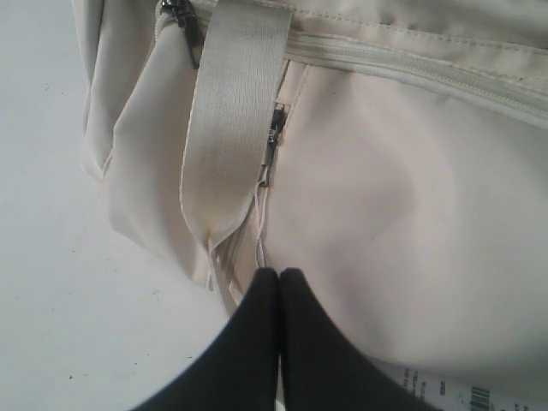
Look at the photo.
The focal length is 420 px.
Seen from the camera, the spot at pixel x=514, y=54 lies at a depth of 7.0 inches.
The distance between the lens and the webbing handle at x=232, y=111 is 7.8 inches.
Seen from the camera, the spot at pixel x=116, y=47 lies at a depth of 8.8 inches.
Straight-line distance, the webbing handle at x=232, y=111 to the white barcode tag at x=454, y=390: 6.3 inches.
